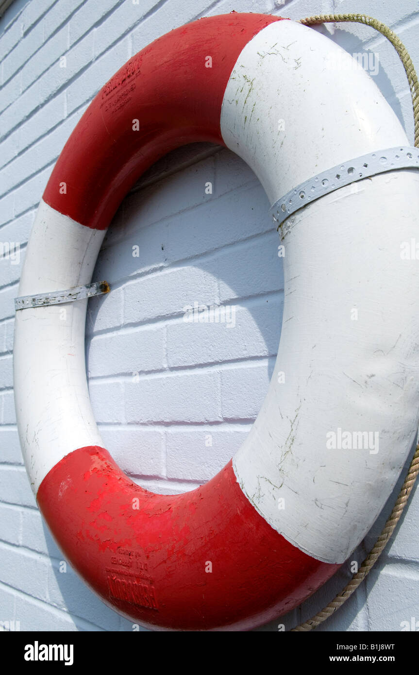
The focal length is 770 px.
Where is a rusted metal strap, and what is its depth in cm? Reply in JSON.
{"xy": [62, 295], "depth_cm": 119.3}
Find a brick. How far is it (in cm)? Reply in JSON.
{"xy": [225, 338], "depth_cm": 104.8}
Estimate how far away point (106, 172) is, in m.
1.15
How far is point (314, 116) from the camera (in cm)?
85.4
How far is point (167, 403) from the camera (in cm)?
111.8
